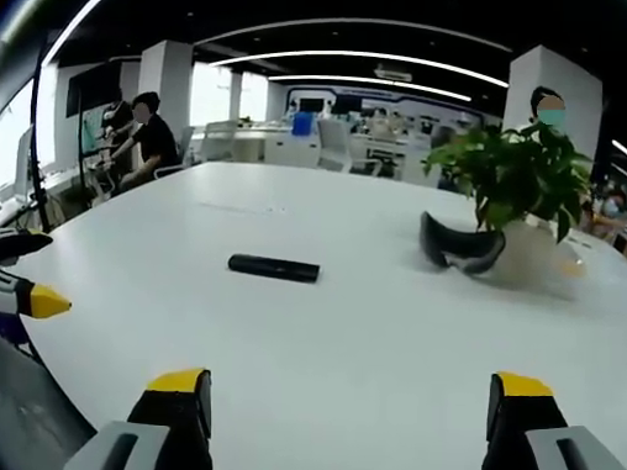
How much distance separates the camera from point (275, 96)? approx. 561.2 cm
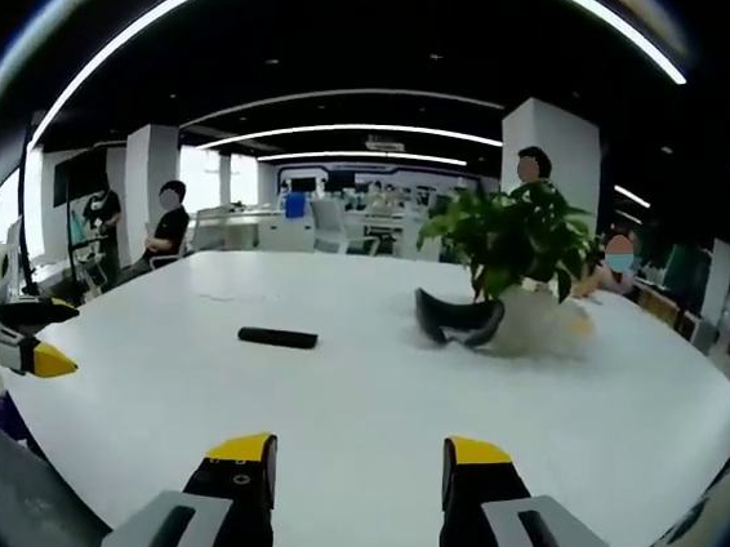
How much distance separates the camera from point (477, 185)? approx. 501.8 cm
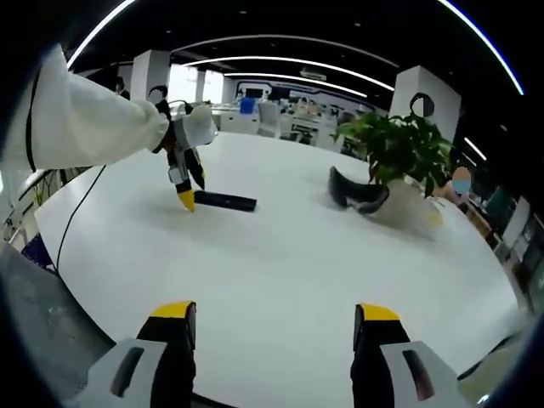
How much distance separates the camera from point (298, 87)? approx. 439.9 cm
